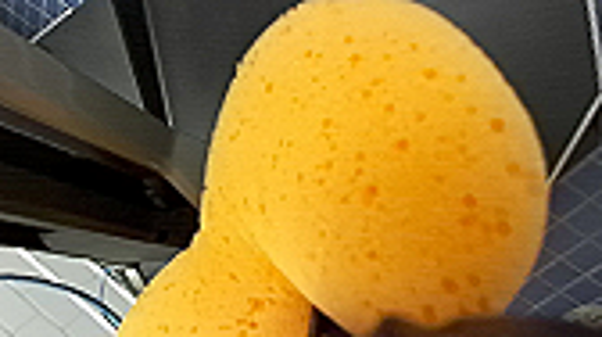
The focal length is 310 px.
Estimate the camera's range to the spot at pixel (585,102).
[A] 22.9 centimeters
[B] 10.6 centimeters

[A]

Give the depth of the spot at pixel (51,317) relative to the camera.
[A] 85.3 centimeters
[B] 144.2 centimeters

[A]

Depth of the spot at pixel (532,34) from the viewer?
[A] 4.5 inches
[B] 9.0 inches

[B]

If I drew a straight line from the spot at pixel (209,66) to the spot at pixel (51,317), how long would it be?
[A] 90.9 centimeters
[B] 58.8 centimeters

[A]

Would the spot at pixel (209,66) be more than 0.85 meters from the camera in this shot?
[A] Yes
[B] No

[B]

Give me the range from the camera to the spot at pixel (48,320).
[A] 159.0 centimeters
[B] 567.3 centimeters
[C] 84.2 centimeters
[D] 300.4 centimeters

[C]

